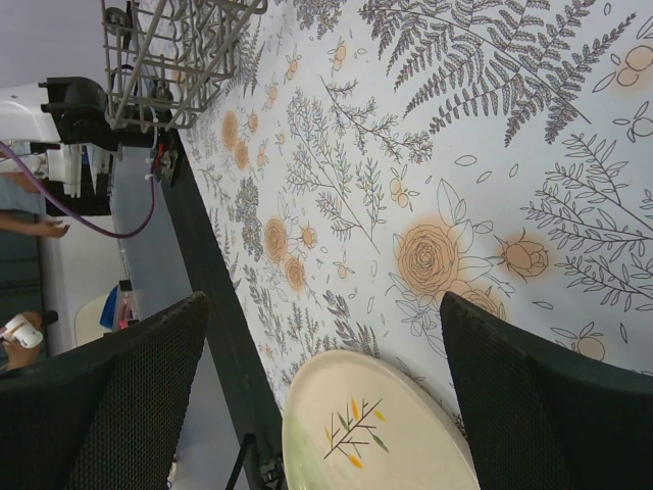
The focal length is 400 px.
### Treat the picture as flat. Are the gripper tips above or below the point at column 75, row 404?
Above

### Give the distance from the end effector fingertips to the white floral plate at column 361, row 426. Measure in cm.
About 15.6 centimeters

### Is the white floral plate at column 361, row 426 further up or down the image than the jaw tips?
Down

